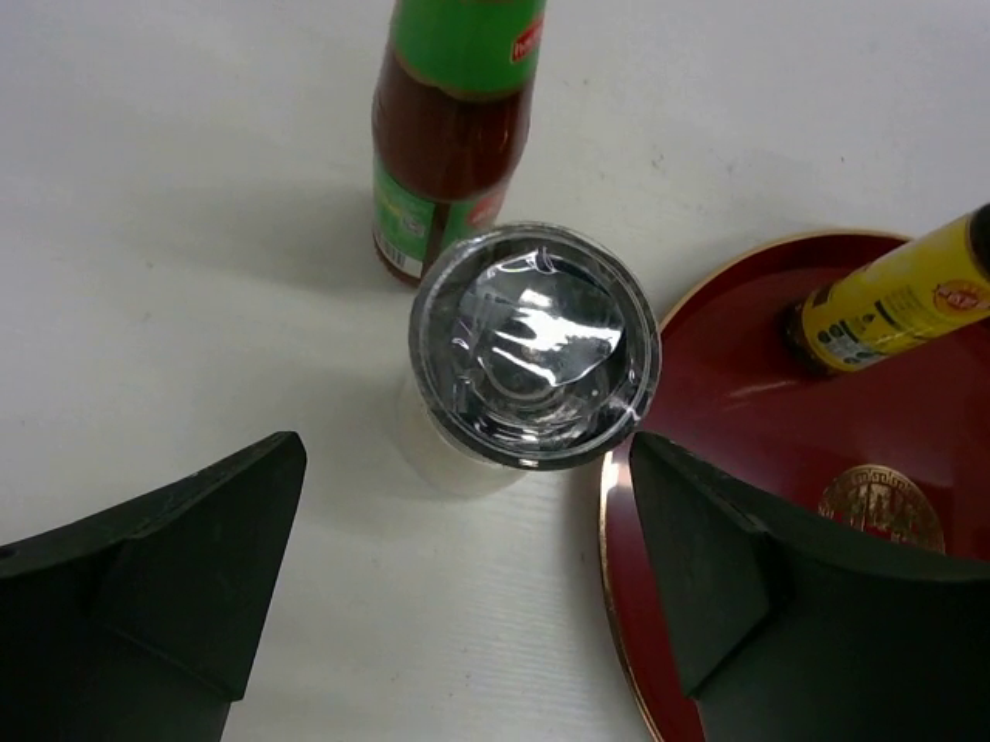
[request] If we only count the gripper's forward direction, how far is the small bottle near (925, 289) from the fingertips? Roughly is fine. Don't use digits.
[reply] Nine centimetres
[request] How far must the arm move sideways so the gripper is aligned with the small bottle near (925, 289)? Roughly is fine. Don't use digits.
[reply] Seventeen centimetres right
